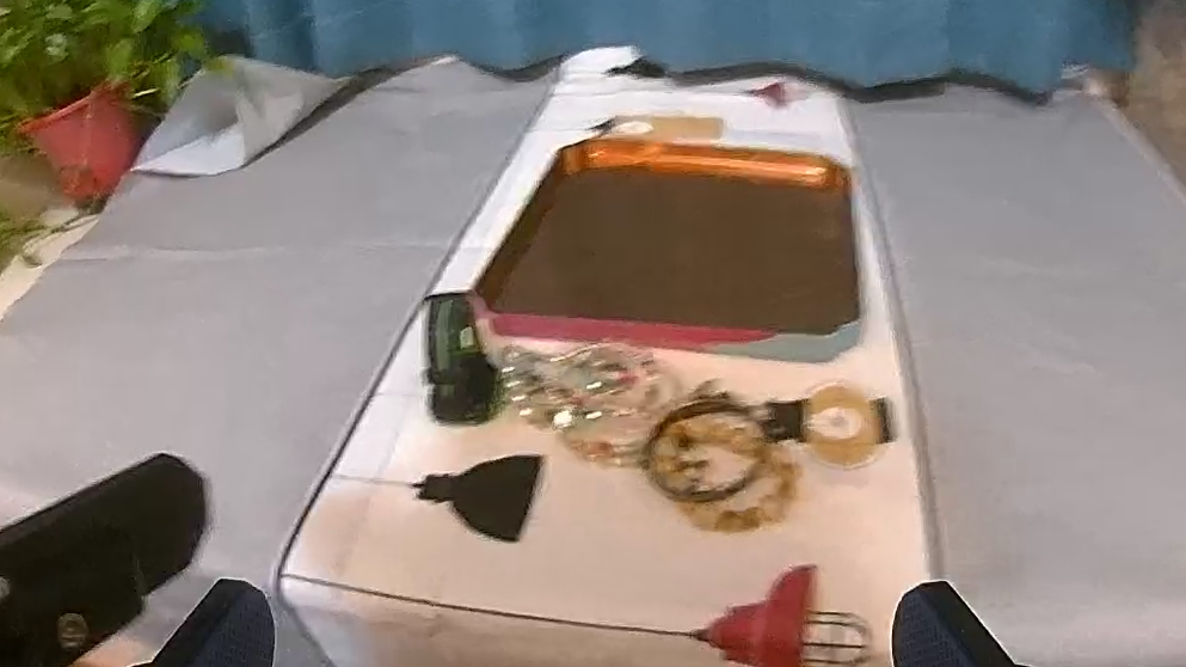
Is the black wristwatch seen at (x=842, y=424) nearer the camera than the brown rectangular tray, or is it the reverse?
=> The black wristwatch is closest.
